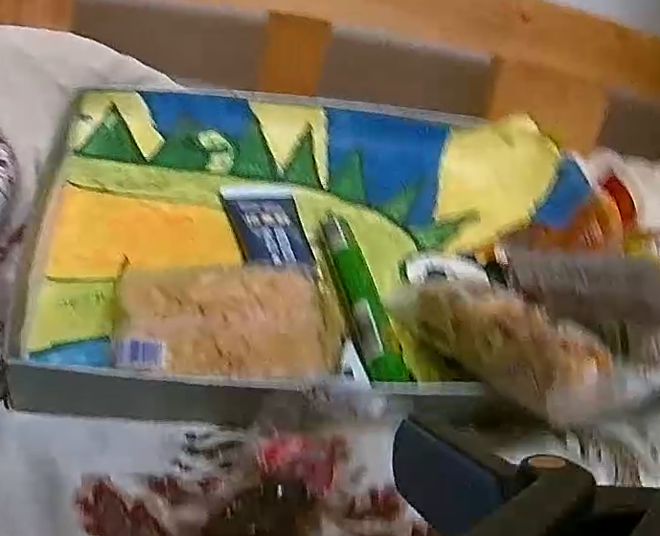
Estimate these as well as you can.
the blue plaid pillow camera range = Blue plaid pillow not found.
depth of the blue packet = 0.413 metres.
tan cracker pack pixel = <221, 322>
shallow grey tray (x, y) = <164, 400>
